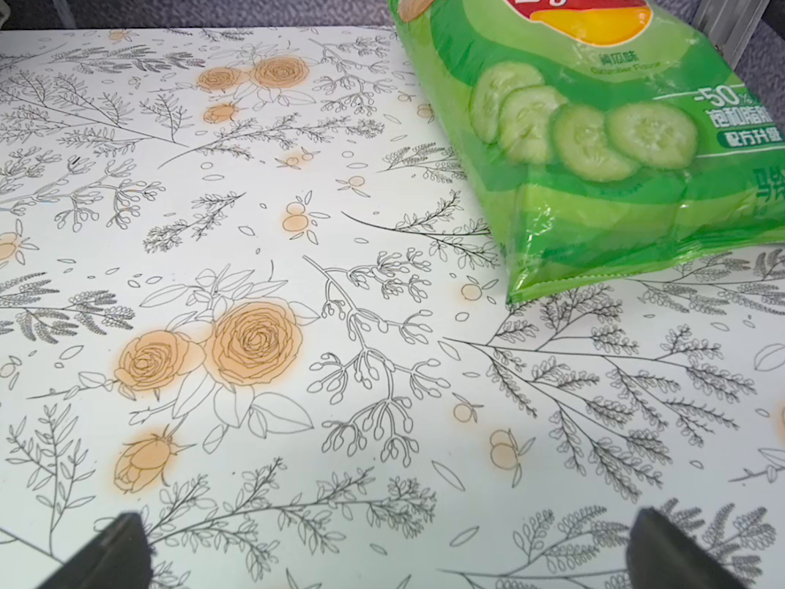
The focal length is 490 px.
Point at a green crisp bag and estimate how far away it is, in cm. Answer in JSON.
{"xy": [631, 166], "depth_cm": 19.9}
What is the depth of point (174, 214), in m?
0.257
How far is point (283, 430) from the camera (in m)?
0.185
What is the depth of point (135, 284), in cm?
22.9
